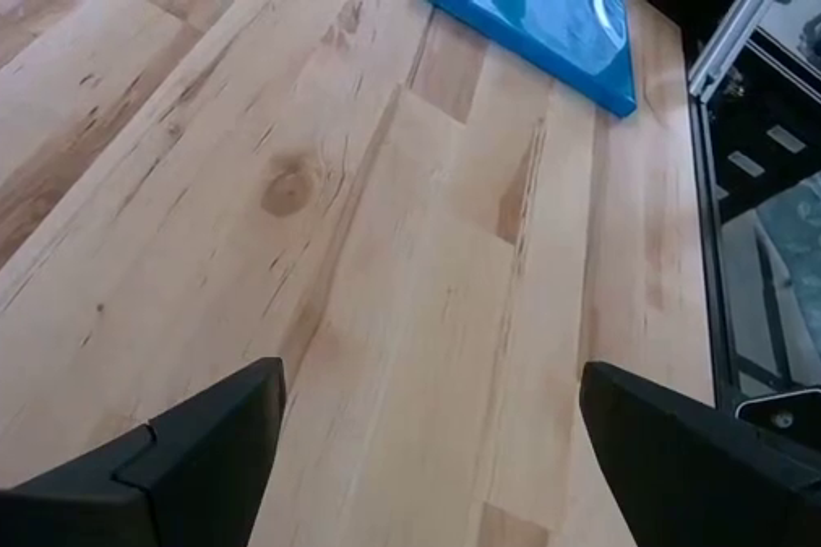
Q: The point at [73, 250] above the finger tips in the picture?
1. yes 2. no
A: 1
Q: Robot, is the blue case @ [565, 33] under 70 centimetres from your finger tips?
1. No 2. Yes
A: 2
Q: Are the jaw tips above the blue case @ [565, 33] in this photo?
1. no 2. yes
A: 1
